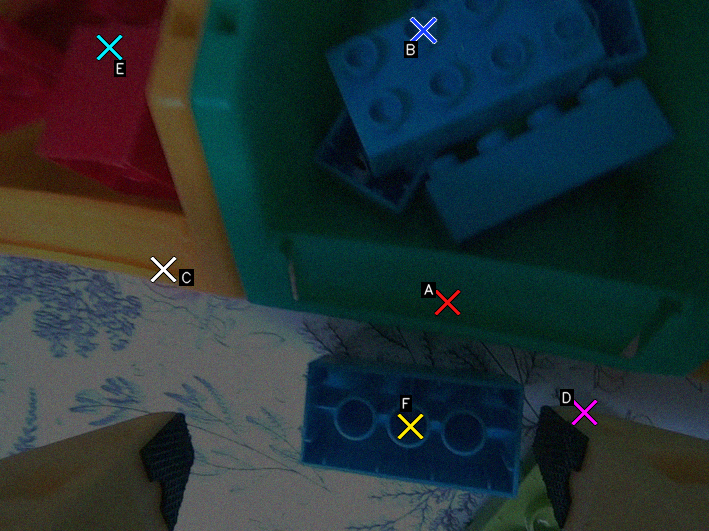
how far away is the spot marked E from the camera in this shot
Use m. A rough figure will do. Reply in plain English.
It's roughly 0.11 m from the lens.
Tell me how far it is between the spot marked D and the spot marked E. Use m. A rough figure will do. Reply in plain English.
Roughly 0.15 m.
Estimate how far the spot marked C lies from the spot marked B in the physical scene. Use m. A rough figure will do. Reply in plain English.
0.10 m
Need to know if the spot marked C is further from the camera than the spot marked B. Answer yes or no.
yes
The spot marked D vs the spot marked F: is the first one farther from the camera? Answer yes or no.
no
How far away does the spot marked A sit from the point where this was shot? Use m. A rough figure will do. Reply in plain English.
0.11 m or so.
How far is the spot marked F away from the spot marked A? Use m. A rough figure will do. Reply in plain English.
Straight line: 0.04 m.
